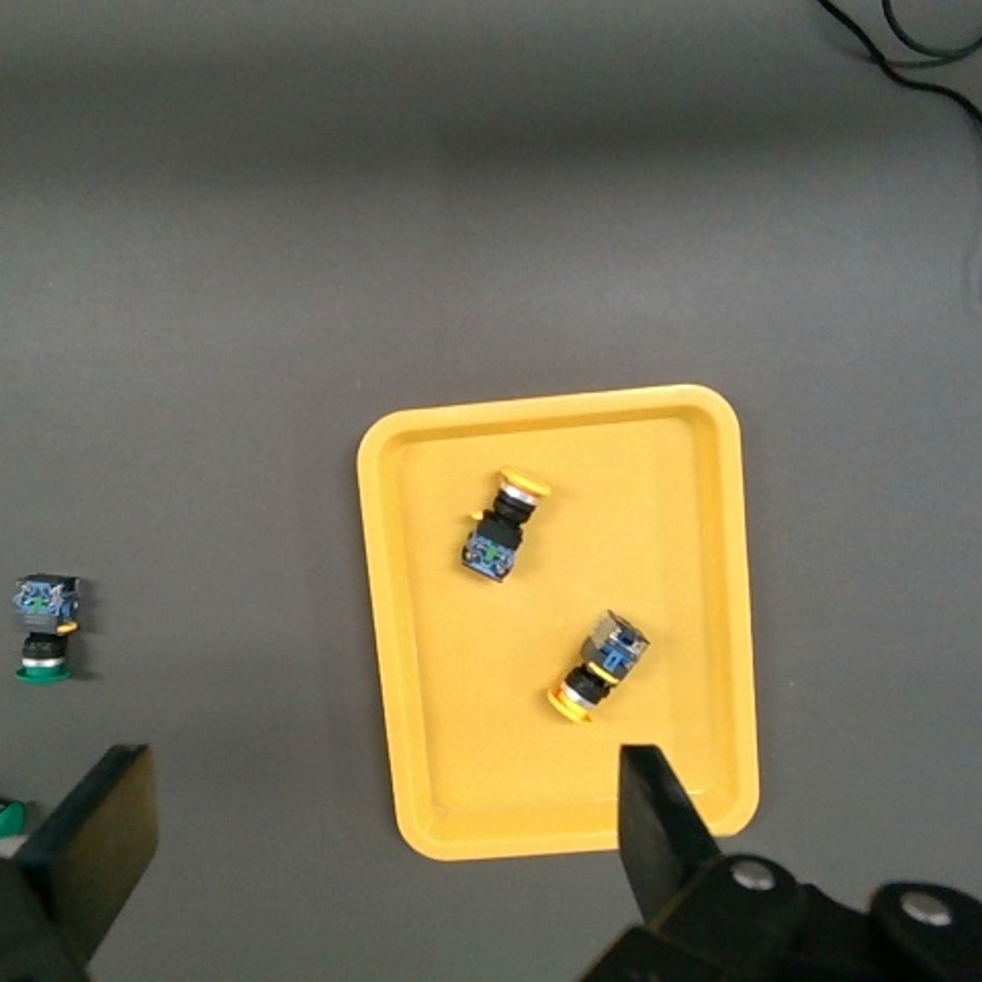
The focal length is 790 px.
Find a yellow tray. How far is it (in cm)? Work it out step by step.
Location: (637, 532)
Edges: (543, 399), (584, 850)
Span in pixels = √((584 - 543)² + (850 - 399)²) = 453 px
Real span ≈ 33.1 cm
Depth = focal length × real span / span in pixels = 790 × 33.1 / 453 = 57.7 cm
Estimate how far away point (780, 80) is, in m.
0.542
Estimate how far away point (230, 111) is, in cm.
56.4
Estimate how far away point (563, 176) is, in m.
0.557
